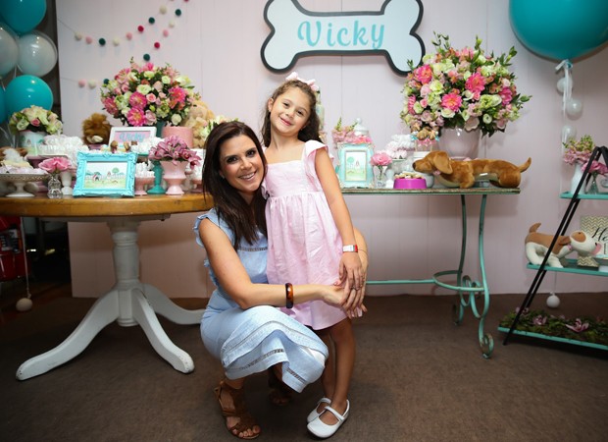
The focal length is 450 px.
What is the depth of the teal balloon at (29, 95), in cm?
285.9
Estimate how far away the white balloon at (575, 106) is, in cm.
302.1
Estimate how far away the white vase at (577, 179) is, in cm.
241.8
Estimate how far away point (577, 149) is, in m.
2.391
